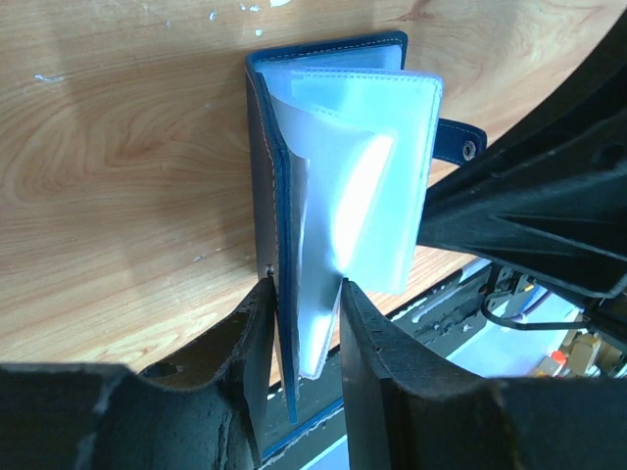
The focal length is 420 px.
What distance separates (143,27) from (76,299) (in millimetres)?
97

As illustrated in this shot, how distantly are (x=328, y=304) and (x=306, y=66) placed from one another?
8.7 cm

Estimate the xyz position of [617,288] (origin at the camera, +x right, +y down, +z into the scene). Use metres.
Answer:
(0.112, 0.020, 0.154)

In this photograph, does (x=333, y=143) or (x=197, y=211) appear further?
(x=197, y=211)

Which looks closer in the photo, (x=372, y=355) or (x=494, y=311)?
(x=372, y=355)

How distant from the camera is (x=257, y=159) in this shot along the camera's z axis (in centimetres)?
16.4

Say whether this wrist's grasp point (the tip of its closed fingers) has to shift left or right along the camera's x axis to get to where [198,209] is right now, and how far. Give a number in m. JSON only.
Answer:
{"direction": "left", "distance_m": 0.044}

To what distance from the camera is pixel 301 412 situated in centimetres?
30.5

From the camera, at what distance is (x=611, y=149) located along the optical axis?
0.404 feet

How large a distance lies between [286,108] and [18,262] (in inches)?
3.92

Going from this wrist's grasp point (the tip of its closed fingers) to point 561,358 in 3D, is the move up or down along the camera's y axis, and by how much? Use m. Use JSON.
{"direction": "down", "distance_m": 0.225}

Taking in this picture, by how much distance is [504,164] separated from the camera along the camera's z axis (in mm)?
156

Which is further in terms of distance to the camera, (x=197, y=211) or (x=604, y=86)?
(x=197, y=211)

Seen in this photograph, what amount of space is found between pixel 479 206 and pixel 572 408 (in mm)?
132

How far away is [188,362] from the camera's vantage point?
0.08m

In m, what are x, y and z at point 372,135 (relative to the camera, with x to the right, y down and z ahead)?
(0.018, -0.029, 0.126)

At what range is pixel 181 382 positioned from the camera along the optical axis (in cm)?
6.4

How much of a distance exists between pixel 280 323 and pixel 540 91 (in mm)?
266

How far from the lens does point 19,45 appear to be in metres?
0.11

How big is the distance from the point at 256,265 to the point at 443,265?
18.3 cm

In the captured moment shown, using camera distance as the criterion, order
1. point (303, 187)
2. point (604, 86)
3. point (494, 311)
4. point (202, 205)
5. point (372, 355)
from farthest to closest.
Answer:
point (494, 311) > point (202, 205) > point (604, 86) > point (303, 187) > point (372, 355)

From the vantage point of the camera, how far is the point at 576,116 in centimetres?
13.9

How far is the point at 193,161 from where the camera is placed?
0.16m

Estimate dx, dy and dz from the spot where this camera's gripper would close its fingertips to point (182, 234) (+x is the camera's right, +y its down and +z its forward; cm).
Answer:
(-5.0, -1.9, 2.0)

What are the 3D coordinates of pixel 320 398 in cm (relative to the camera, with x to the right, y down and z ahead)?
(0.5, 12.1, 31.3)

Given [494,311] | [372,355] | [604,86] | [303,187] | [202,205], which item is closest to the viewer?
[372,355]

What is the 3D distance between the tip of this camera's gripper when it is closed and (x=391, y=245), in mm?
43
